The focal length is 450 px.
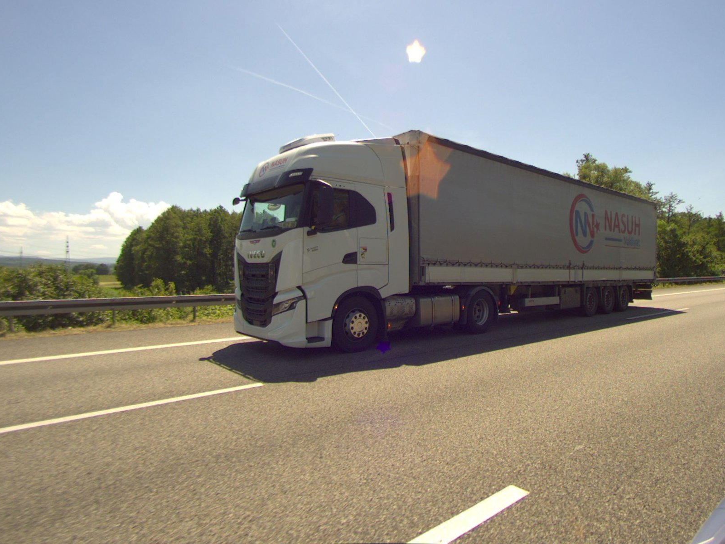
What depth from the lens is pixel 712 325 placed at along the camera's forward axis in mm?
10984

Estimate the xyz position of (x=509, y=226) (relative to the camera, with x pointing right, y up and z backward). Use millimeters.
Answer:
(3618, 1072, -10900)

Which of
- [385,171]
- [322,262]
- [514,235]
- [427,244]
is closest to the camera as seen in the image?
[322,262]

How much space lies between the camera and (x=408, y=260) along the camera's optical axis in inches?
348

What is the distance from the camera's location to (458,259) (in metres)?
9.73

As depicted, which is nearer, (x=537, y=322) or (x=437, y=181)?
(x=437, y=181)

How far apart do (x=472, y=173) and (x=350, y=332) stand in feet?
15.2

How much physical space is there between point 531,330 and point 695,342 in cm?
317

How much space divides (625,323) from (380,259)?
7412mm

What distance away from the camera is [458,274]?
9.68 m

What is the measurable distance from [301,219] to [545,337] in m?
5.67

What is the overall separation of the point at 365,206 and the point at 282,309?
2.44 meters

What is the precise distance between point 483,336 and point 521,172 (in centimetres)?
435

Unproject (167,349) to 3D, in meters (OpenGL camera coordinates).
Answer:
(-3.52, -1.34, -8.34)

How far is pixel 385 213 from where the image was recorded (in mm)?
8458

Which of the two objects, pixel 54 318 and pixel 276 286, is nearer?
pixel 276 286

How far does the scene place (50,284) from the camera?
13254 mm

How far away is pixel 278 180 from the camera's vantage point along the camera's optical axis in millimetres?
9185

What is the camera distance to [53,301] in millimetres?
10647

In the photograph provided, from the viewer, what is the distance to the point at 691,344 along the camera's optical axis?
843 centimetres

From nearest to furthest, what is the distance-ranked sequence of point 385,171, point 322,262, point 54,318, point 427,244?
1. point 322,262
2. point 385,171
3. point 427,244
4. point 54,318

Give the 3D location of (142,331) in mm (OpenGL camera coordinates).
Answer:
(-5002, -1299, -10555)

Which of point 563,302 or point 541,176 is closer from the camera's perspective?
point 541,176
